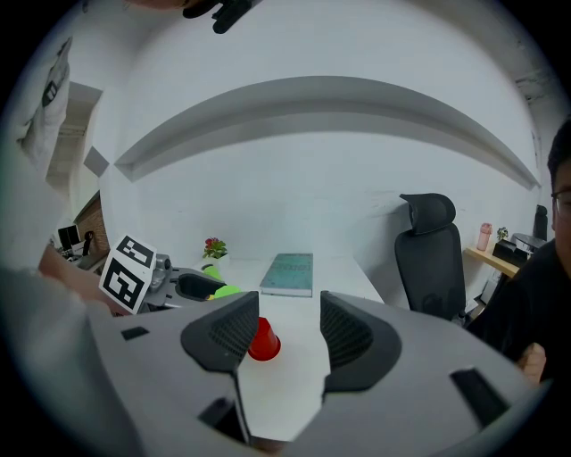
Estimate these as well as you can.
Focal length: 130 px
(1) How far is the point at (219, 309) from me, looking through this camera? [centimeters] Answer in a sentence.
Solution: The camera sees the point at (219, 309) at a depth of 7.3 cm.
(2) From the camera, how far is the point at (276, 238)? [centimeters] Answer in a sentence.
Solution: From the lens, the point at (276, 238) is about 63.0 cm away.
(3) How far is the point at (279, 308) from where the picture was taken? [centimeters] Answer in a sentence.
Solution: From where the picture was taken, the point at (279, 308) is about 35.3 cm away.
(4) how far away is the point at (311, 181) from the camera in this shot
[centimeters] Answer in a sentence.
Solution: The camera sees the point at (311, 181) at a depth of 55.2 cm.
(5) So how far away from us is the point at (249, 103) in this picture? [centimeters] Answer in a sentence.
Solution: Relative to the camera, the point at (249, 103) sits at a depth of 44.2 cm.
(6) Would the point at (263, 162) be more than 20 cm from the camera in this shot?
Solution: yes
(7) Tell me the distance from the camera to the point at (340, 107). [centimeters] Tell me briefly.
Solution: The scene depth at the point at (340, 107) is 45.5 cm.
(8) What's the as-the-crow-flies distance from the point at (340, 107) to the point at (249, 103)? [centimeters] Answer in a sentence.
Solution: The distance separating the point at (340, 107) and the point at (249, 103) is roughly 39.1 cm.
